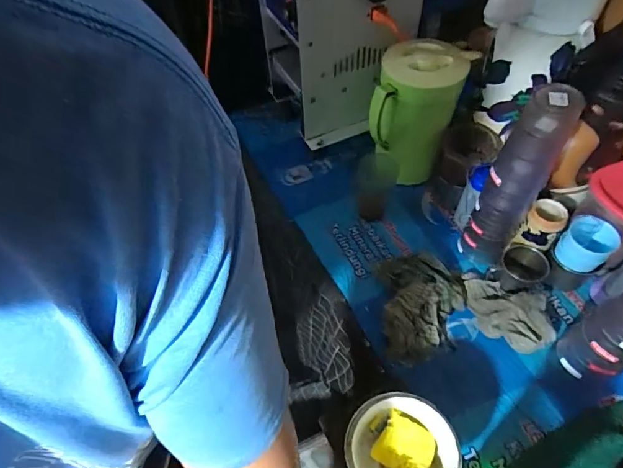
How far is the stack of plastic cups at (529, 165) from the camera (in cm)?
63.5
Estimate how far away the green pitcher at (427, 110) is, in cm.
81.3
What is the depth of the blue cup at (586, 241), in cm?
67.3
